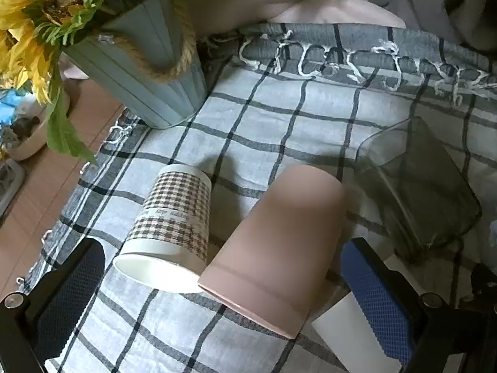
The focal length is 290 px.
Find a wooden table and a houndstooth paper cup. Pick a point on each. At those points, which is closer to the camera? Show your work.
Wooden table: at (38, 196), depth ~ 38.2 cm
Houndstooth paper cup: at (174, 220), depth ~ 20.3 cm
Comparison: 20.3 < 38.2
Answer: houndstooth paper cup
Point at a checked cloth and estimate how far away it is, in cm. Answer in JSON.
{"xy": [178, 370], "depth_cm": 18.3}
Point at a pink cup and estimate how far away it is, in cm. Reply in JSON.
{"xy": [278, 248], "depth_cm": 15.8}
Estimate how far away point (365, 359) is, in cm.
11.8
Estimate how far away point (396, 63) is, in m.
0.252
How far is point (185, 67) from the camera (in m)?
0.282
